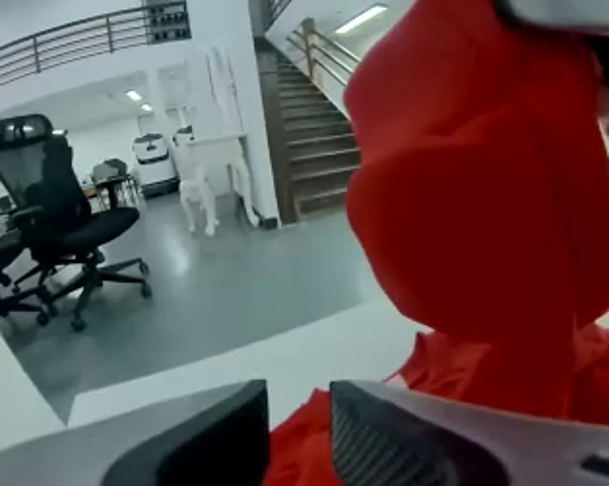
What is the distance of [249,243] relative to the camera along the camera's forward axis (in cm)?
205.0

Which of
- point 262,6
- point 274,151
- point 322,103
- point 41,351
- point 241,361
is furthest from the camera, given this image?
point 262,6

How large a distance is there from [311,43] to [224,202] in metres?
2.640

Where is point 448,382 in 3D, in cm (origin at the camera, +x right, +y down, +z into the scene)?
(13.7, 13.2, 24.5)

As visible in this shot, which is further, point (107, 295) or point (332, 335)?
point (107, 295)

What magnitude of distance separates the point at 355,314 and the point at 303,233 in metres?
1.710

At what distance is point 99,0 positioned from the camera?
3704 millimetres

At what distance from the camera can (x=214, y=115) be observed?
3349 millimetres

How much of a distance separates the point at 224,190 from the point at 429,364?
3588mm

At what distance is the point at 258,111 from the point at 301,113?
1579mm

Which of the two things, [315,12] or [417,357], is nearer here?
[417,357]

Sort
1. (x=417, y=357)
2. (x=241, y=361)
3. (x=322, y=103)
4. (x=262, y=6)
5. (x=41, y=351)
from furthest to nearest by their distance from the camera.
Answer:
(x=262, y=6)
(x=322, y=103)
(x=41, y=351)
(x=241, y=361)
(x=417, y=357)

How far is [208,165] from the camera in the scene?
209.1cm

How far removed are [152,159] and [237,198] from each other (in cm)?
221.8

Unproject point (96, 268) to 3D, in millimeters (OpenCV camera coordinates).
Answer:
(-1193, 146, 1454)

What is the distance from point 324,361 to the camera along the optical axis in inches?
12.70

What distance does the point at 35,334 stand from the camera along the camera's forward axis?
3.905 feet

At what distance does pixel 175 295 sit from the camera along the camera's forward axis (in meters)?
1.477

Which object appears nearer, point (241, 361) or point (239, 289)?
point (241, 361)

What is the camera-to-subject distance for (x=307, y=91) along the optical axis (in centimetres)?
373.9

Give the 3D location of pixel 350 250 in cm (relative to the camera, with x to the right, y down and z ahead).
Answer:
(27.5, 4.7, 174.8)

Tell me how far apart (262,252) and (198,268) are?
418mm

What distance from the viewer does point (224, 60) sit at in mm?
2100
